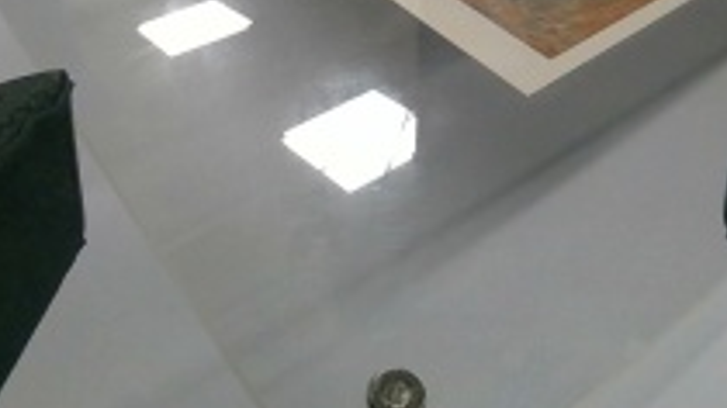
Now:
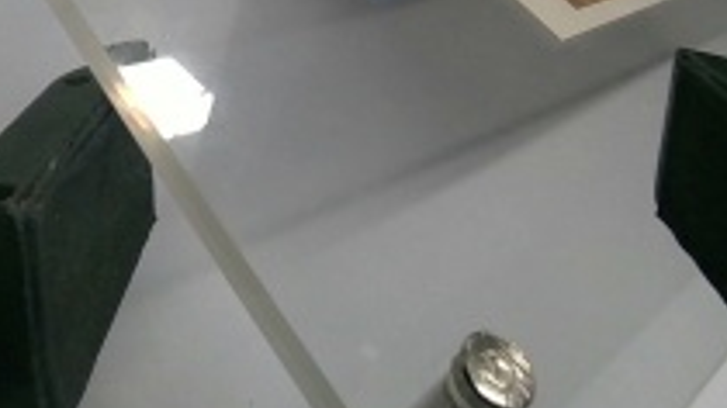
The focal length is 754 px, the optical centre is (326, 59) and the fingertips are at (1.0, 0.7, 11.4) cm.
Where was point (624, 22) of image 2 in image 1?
[605, 57]
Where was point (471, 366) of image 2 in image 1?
[379, 400]
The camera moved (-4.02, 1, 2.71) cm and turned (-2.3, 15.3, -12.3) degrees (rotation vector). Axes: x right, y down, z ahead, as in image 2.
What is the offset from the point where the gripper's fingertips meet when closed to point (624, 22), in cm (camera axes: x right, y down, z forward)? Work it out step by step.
In image 1: (605, 57)
Lens distortion: small
Corrected for the turn = (605, 57) rotated by (2.3, -15.3, 12.3) degrees = (391, 63)
Disparity in x = 391 - 624 = -233 px
Pixels from centre = 391 - 326 = 65 px
Depth = (focal length * move right - pixels from centre * move ahead) / disparity = (754 * (-4.02) - 65 * 2.71) / (-233) = (-3031.08 - 176.15) / (-233) = -3207.23 / (-233) = 13.8 cm
Right of the camera = (x - centre x) * depth / focal length = (624 - 326) * 13.8 / 754 = 5.5 cm
Down from the camera = (y - centre y) * depth / focal length = (22 - 59) * 13.8 / 754 = -0.7 cm
Offset = (right, down, depth) - fingertips = (5.5, -0.7, 13.8) - (1.0, 0.7, 11.4) = (4.5, -1.4, 2.4) cm
Would closing now pinch that exact spot? no
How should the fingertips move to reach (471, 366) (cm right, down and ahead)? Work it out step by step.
In image 1: (379, 400)
Lens distortion: small
Corrected for the turn = (379, 400) rotated by (2.3, -15.3, 12.3) degrees = (105, 355)
Disparity in x = 105 - 471 = -366 px
Pixels from centre = 105 - 326 = -221 px
Depth = (focal length * move right - pixels from centre * move ahead) / disparity = (754 * (-4.02) - (-221) * 2.71) / (-366) = (-3031.08 - (-598.91)) / (-366) = -2432.17 / (-366) = 6.6 cm
Right of the camera = (x - centre x) * depth / focal length = (471 - 326) * 6.6 / 754 = 1.3 cm
Down from the camera = (y - centre y) * depth / focal length = (366 - 59) * 6.6 / 754 = 2.7 cm
Offset = (right, down, depth) - fingertips = (1.3, 2.7, 6.6) - (1.0, 0.7, 11.4) = (0.3, 2.0, -4.8) cm
Would closing now pinch that exact spot? no
